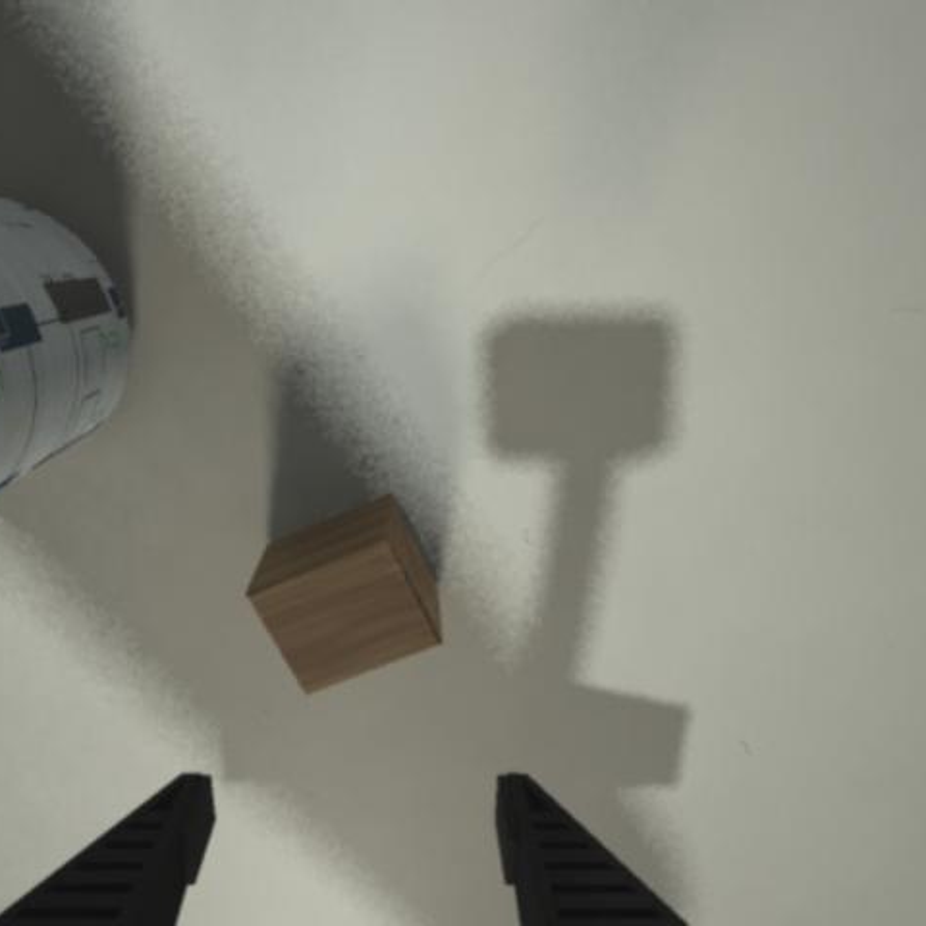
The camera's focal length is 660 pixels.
Input: Does the point at (x=417, y=311) appear on the left or right relative to the tool tip?
Output: Right
Input: How far are the fingers' ends from the block?
Output: 46mm
Input: Along the approach axis, how far is the point at (x=101, y=600) ahead of the jaws?
Output: 64mm
Input: Robot self-check: advance 50mm in gripper direction; still short of the point at (x=417, y=311)?
Output: Yes
Input: Give me the in-plane correction for aiming the gripper at the point at (x=674, y=103).
Output: 76mm to the right; 148mm up
Input: Looking at this frame, should the TCP go left to align with the point at (x=101, y=600)?
Output: Yes
Input: From the fingertips, how far forward (along the gripper axis) is the point at (x=674, y=103)?
Output: 61mm
